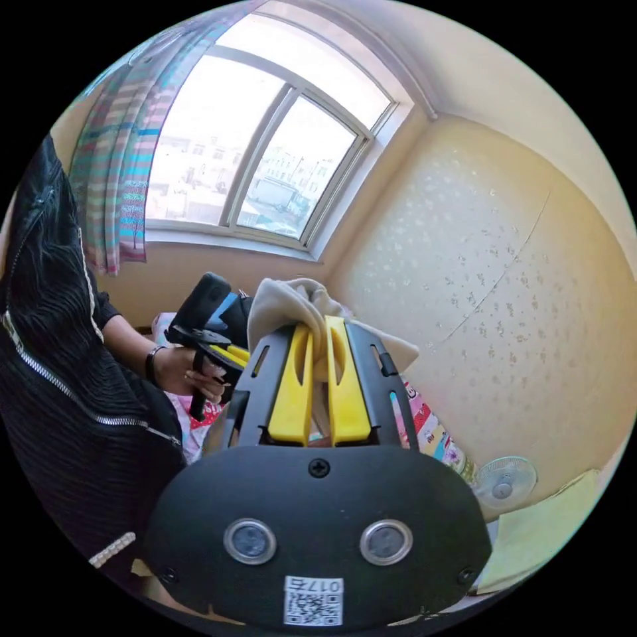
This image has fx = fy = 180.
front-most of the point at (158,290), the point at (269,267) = the point at (158,290)
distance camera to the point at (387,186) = 1.4 m
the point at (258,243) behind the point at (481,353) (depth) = 0.4 m
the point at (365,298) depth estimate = 1.7 m
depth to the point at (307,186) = 1.3 m
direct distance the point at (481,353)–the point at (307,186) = 1.9 m
